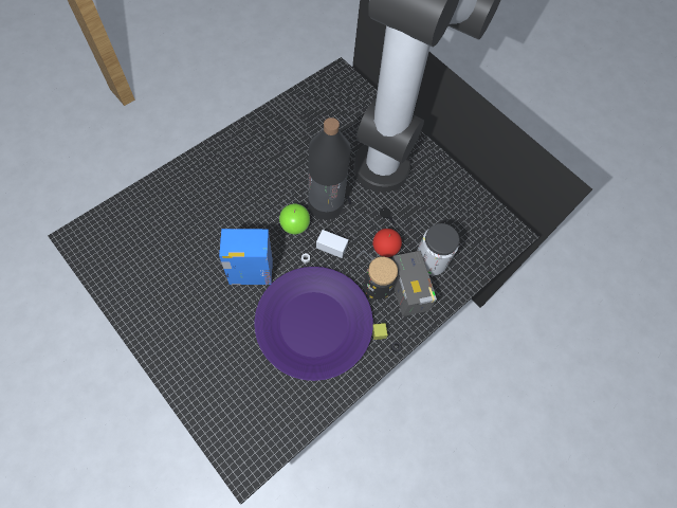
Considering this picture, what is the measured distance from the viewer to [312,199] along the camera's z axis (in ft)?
4.010

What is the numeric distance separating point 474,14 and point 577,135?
1.499 metres

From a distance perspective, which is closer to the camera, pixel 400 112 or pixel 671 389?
pixel 400 112

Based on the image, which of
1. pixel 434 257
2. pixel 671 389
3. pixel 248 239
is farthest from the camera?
pixel 671 389

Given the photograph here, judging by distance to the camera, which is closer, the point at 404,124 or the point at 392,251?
the point at 404,124

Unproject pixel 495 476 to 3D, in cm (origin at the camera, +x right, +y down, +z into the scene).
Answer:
(49.9, 70.8, 166.1)

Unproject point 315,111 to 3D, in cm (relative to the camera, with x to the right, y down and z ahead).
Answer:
(-6.2, -38.7, 142.0)

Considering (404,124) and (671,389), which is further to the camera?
(671,389)

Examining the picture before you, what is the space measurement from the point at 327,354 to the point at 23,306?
1251 millimetres

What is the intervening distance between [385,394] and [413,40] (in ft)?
3.926

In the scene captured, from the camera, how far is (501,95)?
7.634 feet

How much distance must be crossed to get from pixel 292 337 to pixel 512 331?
1023 millimetres

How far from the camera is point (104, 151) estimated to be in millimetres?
2082

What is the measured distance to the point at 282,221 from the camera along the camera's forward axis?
3.989 ft

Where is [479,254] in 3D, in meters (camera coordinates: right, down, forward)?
(0.343, 0.001, 1.267)

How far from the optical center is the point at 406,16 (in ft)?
2.723

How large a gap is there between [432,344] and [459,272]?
25.49 inches

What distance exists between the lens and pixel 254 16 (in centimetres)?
244.1

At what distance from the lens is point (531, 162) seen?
4.119ft

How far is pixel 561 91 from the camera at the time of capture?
2.358 metres

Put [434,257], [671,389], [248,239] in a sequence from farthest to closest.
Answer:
1. [671,389]
2. [434,257]
3. [248,239]

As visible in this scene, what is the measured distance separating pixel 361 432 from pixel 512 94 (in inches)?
63.07

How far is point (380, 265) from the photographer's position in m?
1.128
